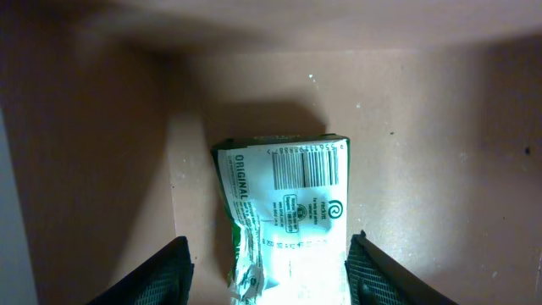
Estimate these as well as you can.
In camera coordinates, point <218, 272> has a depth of 149 mm.
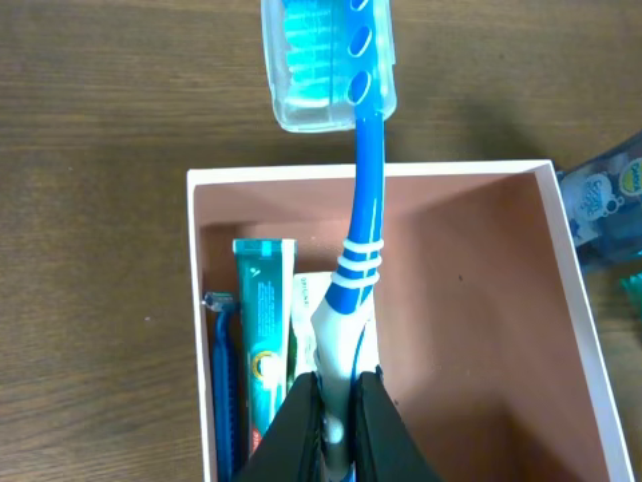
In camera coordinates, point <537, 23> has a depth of 389 mm.
